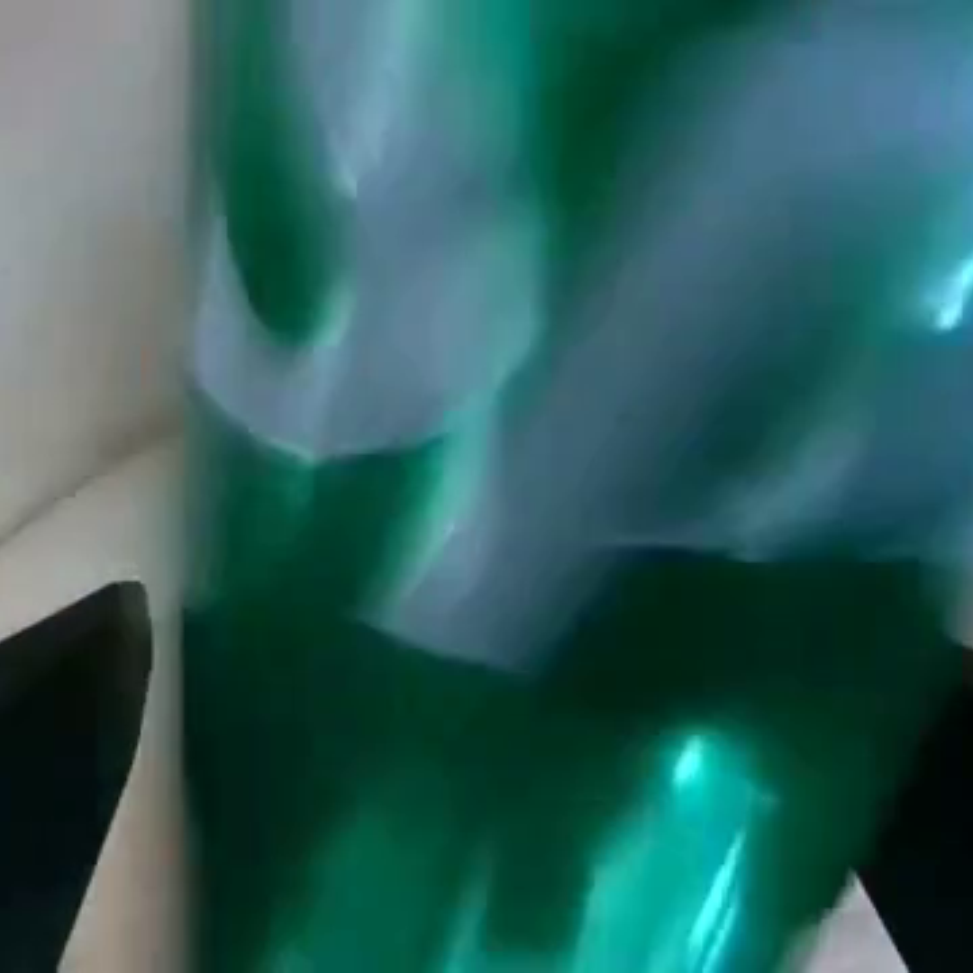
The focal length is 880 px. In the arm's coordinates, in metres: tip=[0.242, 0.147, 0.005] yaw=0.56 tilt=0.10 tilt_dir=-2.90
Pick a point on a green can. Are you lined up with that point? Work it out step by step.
Green can: pixel (563, 541)
Going straight down, the gripper lands at: (484, 614)
Gap right in the image ≈ 0.009 m
Gap up in the image ≈ 0.009 m
Image right, in the arm's axes = (cos(yaw), sin(yaw)) = (cos(0.56), sin(0.56)) = (0.847, 0.531)
Image up, in the arm's axes = (-sin(yaw), cos(yaw)) = (-0.531, 0.847)
Move = gap right · image right + gap up · image up = 0.009 · (0.847, 0.531) + 0.009 · (-0.531, 0.847) = (0.003, 0.012) m
Goal = tip + move = (0.242, 0.147) + (0.003, 0.012) = (0.245, 0.159) m
Distance to move = √(0.003² + 0.012²) = 0.012 m
Lined up (within 0.02 m)? 0.012 < 0.02, so yes
